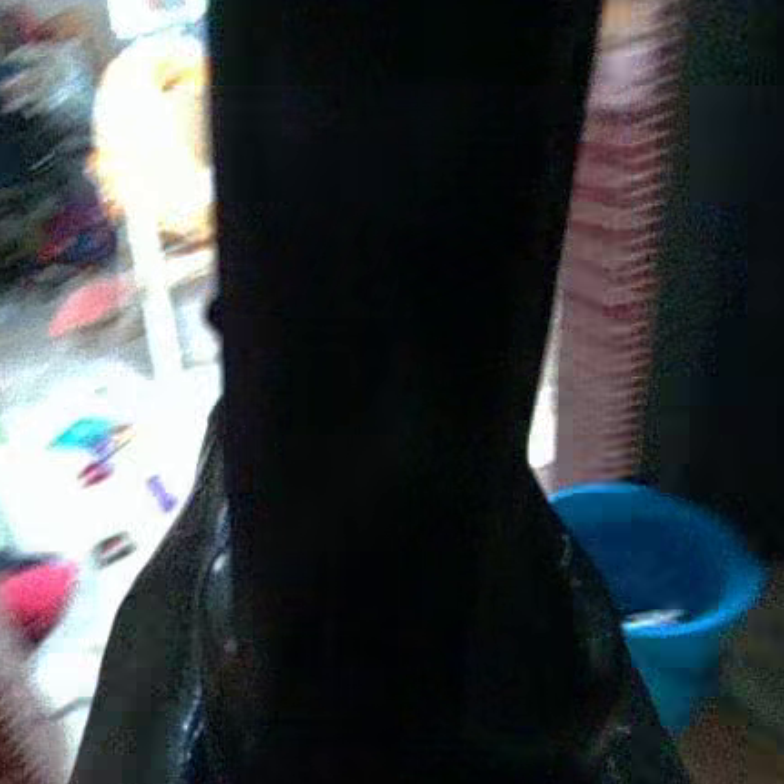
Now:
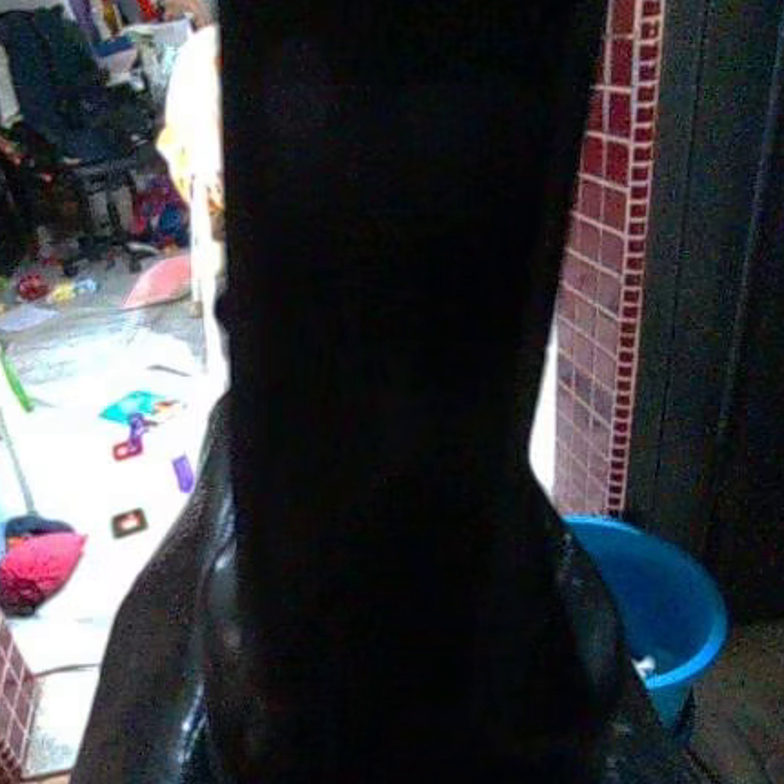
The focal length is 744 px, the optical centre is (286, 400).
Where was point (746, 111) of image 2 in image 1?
[737, 101]
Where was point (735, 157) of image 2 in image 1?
[728, 142]
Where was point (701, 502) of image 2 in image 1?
[696, 461]
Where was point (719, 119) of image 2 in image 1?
[715, 108]
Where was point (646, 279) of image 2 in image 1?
[653, 257]
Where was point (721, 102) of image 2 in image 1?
[717, 93]
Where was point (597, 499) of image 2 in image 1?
[607, 464]
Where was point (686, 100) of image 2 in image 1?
[689, 92]
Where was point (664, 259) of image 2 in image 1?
[669, 237]
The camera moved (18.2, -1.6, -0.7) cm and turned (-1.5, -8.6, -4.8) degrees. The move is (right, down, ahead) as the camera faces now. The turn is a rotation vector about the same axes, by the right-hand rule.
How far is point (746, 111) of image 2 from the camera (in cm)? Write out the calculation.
Match in image 1: (737, 101)
Lens distortion: small
With the camera's turn undone = (737, 101) rotated by (1.5, 8.6, 4.8) degrees = (942, 90)
Shift in x = 942 - 746 = 196 px
Pixels from centre = 942 - 286 = 656 px
Depth = (focal length * move right - pixels from centre * move ahead) / shift = (744 * 18.2 - 656 * (-0.7)) / 196 = (13540.8 - (-459.2)) / 196 = 14000 / 196 = 71.4 cm
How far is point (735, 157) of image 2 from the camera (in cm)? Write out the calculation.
Match in image 1: (728, 142)
Lens distortion: small
With the camera's turn undone = (728, 142) rotated by (1.5, 8.6, 4.8) degrees = (925, 137)
Shift in x = 925 - 735 = 190 px
Pixels from centre = 925 - 286 = 639 px
Depth = (focal length * move right - pixels from centre * move ahead) / shift = (744 * 18.2 - 639 * (-0.7)) / 190 = (13540.8 - (-447.3)) / 190 = 13988.1 / 190 = 73.6 cm
